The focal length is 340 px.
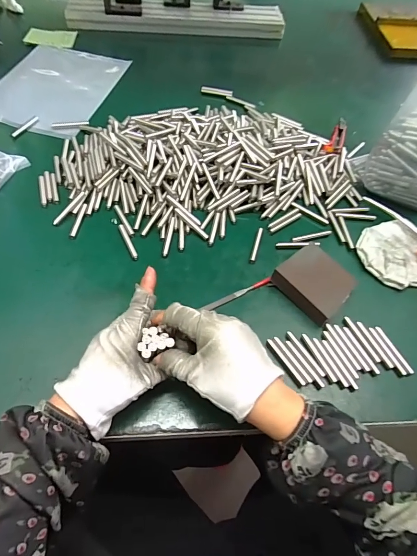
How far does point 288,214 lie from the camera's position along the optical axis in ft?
1.613

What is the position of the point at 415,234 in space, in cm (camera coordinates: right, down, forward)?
(29.0, -6.1, 48.2)

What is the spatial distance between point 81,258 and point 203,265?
152 mm

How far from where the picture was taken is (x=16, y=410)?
0.268 metres

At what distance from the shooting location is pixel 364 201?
1.678 ft

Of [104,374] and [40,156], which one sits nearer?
[104,374]

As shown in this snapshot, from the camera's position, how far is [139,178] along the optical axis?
1.590ft

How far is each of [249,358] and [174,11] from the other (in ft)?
2.945

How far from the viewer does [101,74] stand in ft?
2.192

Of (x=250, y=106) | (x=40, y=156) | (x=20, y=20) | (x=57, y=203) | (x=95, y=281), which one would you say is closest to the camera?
(x=95, y=281)

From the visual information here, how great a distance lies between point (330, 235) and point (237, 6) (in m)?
0.692

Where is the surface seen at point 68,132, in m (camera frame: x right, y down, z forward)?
(-0.232, -0.243, 0.573)

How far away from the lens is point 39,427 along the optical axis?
25.8 cm

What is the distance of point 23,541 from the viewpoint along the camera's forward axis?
9.73 inches

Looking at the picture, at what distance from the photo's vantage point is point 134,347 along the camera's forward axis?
0.303 meters

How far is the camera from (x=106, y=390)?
28.5 centimetres

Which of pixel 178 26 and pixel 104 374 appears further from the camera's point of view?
pixel 178 26

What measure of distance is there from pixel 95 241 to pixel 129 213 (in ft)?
0.208

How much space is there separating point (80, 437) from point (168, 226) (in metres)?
0.271

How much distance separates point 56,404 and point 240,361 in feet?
0.495

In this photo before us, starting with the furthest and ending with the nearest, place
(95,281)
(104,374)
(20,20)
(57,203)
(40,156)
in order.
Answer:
1. (20,20)
2. (40,156)
3. (57,203)
4. (95,281)
5. (104,374)

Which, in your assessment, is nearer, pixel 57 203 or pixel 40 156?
pixel 57 203

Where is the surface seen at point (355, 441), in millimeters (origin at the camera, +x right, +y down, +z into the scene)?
(109, 122, 256)
